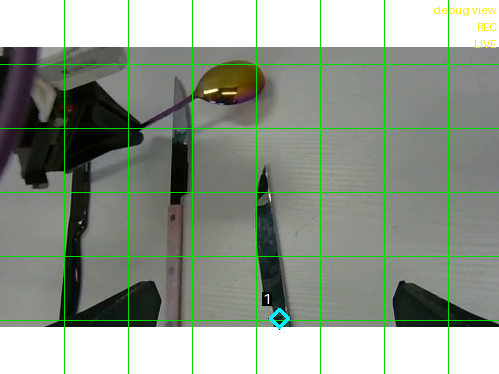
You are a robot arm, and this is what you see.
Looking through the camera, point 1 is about 31 cm away.
